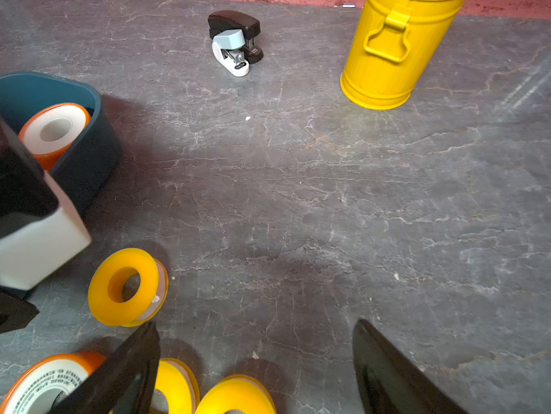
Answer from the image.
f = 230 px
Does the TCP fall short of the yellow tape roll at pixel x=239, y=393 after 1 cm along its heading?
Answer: yes
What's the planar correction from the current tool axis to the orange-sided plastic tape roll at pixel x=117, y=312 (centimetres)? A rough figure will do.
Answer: It's 11 cm left and 7 cm down.
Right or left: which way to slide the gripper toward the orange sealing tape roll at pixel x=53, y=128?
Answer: Left, that's it.
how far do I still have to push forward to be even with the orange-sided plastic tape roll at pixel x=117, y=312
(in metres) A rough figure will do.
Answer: 0.07 m in the pointing direction.
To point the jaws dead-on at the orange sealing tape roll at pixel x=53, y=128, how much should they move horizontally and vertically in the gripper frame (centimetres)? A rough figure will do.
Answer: Go 21 cm left and 4 cm up.
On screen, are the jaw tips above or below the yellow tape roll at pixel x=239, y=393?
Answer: In the shot, the jaw tips are above the yellow tape roll at pixel x=239, y=393.
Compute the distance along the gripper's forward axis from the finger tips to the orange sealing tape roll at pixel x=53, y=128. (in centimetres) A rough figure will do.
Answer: Approximately 19 cm.
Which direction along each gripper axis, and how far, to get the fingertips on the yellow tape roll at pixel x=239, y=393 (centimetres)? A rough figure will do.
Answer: Move the gripper 1 cm left, 9 cm down and 2 cm forward.
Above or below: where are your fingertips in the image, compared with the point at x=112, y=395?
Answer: The fingertips appear above the point at x=112, y=395 in the image.
